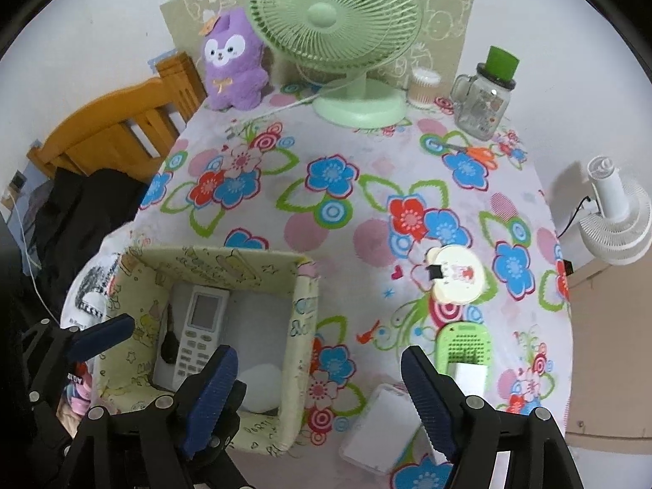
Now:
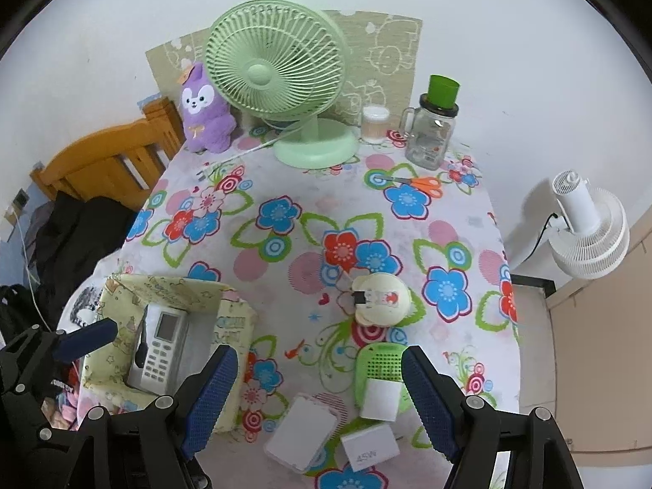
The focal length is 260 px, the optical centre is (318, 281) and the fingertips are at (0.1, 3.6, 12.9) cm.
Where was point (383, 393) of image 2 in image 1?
[467, 378]
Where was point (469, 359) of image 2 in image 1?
[534, 339]
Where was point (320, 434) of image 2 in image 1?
[407, 429]
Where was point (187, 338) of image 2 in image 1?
[230, 325]
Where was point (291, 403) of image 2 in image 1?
[375, 396]
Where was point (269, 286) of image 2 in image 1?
[331, 257]
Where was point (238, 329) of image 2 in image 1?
[313, 311]
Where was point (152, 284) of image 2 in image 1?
[188, 258]
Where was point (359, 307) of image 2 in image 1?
[436, 282]
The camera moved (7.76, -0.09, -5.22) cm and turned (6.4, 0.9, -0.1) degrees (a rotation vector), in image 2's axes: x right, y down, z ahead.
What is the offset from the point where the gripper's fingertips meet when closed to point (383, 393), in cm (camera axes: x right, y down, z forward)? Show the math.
In image 1: (467, 378)
Lens distortion: too large to triangulate
Estimated depth ≈ 25.4 cm
Right of the camera ≈ 7.0 cm
Down from the camera ≈ 12.1 cm
From the fingertips = (right, down, depth) - fingertips = (7.0, 12.1, 25.4) - (0.1, 3.6, 12.9) = (6.9, 8.5, 12.5) cm
Between the fingers? no
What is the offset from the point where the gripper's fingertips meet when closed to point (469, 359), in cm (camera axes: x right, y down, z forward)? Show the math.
In image 1: (534, 339)
Lens distortion: too large to triangulate
Estimated depth ≈ 28.9 cm
Right of the camera ≈ 19.9 cm
Down from the camera ≈ 10.2 cm
From the fingertips = (right, down, depth) - fingertips = (19.9, 10.2, 28.9) - (0.1, 3.6, 12.9) = (19.8, 6.6, 16.0) cm
Between the fingers? no
